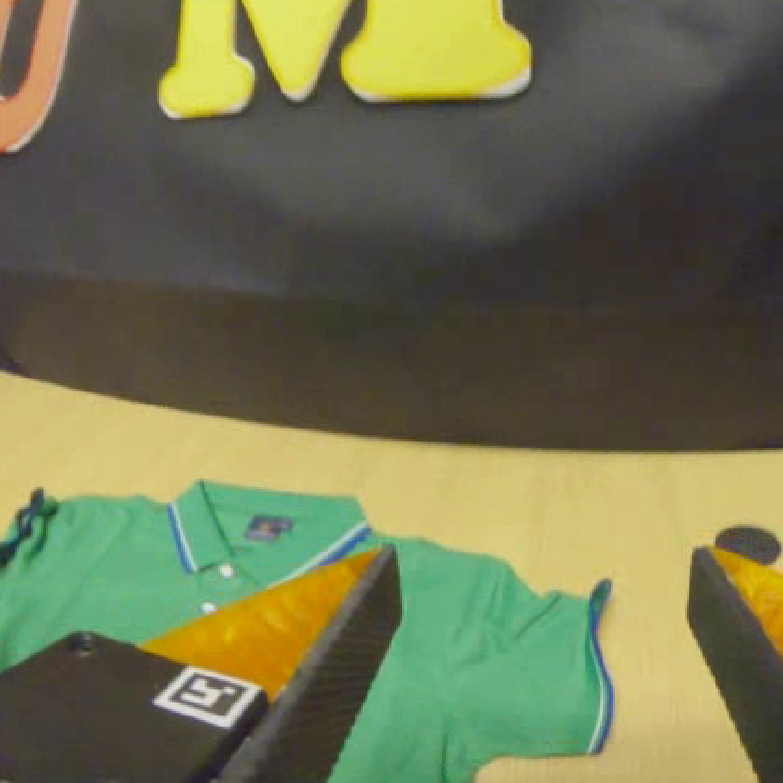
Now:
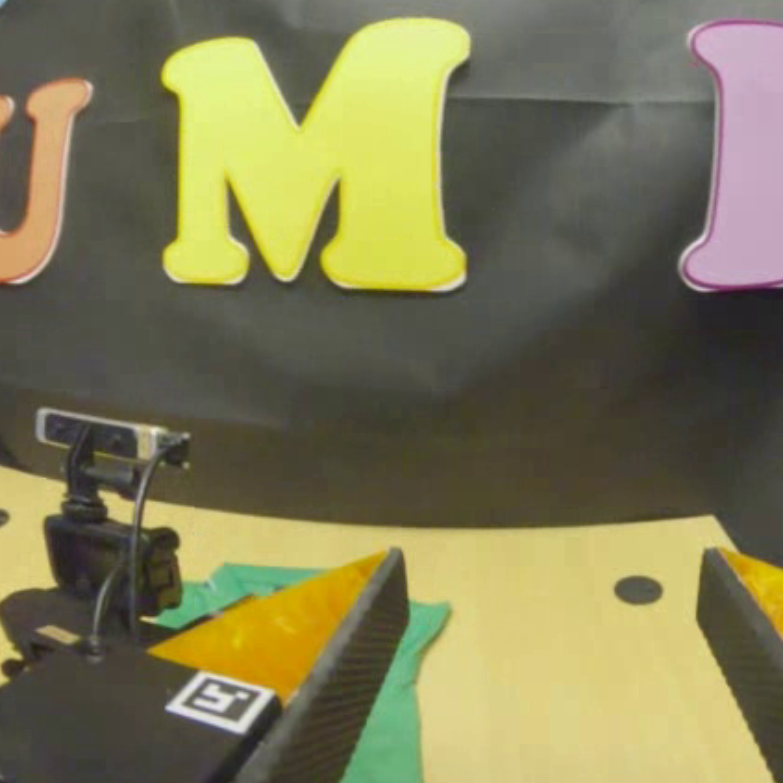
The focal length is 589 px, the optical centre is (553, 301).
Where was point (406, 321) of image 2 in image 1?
[449, 141]
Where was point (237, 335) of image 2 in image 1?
[240, 177]
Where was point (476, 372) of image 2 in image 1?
[545, 216]
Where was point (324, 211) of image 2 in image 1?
[349, 7]
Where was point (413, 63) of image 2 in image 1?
out of view
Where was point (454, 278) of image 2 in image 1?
[515, 76]
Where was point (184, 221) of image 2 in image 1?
[184, 44]
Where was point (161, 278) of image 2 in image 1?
[157, 117]
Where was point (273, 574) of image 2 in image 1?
[263, 502]
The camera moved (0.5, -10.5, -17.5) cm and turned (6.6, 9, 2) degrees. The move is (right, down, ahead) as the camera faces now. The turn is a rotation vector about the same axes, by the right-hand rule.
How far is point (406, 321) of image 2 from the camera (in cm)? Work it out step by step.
Match in image 1: (449, 141)
Lens distortion: too large to triangulate
Estimated depth ≈ 58.9 cm
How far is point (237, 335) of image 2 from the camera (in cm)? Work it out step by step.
Match in image 1: (240, 177)
Lens distortion: too large to triangulate
Estimated depth ≈ 58.1 cm
